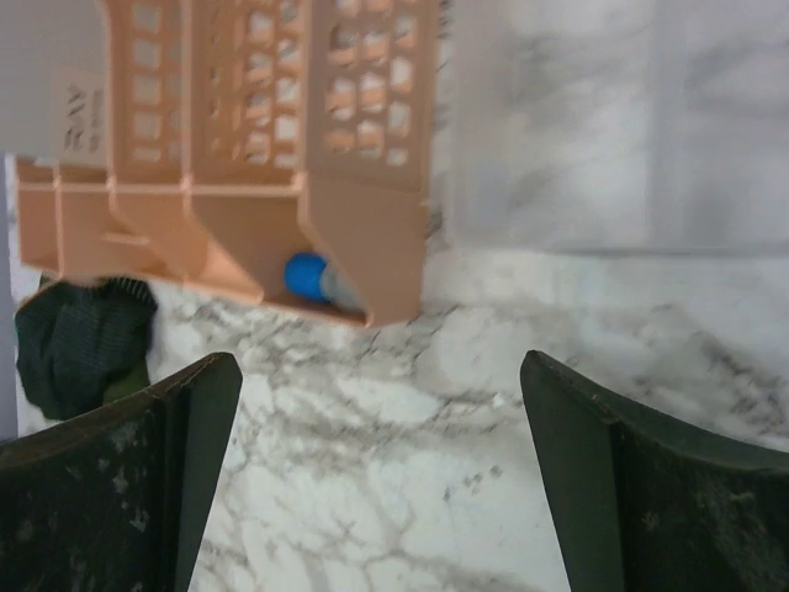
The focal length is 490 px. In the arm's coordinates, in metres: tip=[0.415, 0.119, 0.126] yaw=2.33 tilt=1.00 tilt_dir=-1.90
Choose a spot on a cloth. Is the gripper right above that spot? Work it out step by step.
Cloth: at (83, 336)
Spot straight below the gripper: (515, 333)
Gap right in the picture ≈ -0.376 m
Gap up in the picture ≈ -0.014 m
Picture right, in the arm's axes = (cos(yaw), sin(yaw)) = (cos(2.33), sin(2.33)) = (-0.688, 0.725)
Picture up, in the arm's axes = (-sin(yaw), cos(yaw)) = (-0.725, -0.688)
Move = gap right × picture right + gap up × picture up = -0.376 × (-0.688, 0.725) + (-0.014) × (-0.725, -0.688) = (0.269, -0.263) m
Target = tip + move = (0.415, 0.119) + (0.269, -0.263) = (0.684, -0.144) m
Length of the move = √(0.269² + (-0.263)²) = 0.376 m
Lined up (within 0.02 m)? 0.376 ≥ 0.02, so no
